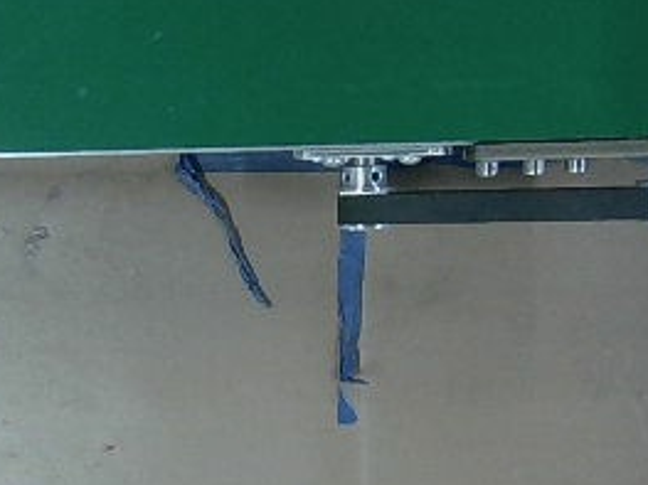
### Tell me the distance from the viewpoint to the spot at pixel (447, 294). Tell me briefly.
Roughly 44.0cm.

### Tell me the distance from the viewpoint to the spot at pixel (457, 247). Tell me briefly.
Roughly 43.9cm.

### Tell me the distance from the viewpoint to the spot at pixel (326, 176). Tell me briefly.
Roughly 43.6cm.

